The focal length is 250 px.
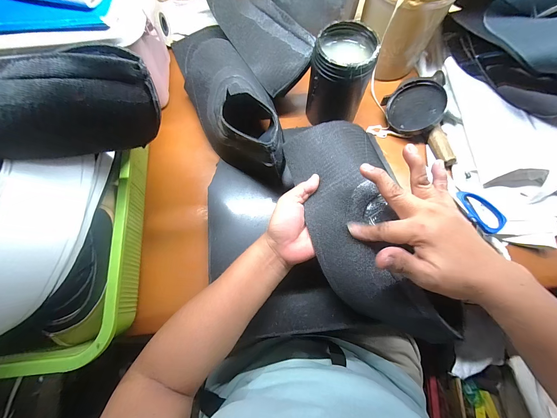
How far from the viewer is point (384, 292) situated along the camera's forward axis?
10.92 inches

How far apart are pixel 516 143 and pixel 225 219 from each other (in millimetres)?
470

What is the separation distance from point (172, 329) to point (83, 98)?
0.251 metres

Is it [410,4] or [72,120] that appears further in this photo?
[410,4]

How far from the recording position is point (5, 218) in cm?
21.5

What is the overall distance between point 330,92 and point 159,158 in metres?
0.316

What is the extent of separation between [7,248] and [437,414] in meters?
0.860

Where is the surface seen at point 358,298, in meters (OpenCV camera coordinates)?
(0.096, 0.108, 0.298)

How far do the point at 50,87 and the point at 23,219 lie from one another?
122 mm

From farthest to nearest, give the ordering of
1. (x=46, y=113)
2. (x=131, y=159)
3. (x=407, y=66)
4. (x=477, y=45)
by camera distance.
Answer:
(x=407, y=66)
(x=477, y=45)
(x=131, y=159)
(x=46, y=113)

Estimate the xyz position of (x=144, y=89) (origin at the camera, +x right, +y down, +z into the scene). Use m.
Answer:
(-0.125, -0.112, 0.231)

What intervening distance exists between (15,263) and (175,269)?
27.3 centimetres

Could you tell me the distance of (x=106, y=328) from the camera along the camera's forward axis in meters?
0.266

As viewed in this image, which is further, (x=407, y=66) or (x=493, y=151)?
(x=407, y=66)

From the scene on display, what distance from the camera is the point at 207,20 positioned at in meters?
0.557

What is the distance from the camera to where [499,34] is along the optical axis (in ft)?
1.111

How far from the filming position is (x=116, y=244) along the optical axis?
296mm

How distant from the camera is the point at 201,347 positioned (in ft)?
0.922

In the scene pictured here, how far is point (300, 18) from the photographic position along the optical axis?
1.443 feet

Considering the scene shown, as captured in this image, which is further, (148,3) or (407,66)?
(407,66)

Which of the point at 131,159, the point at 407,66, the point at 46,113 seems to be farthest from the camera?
the point at 407,66

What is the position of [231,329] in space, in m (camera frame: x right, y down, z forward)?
(-0.057, 0.145, 0.298)

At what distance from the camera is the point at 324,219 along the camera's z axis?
310 millimetres
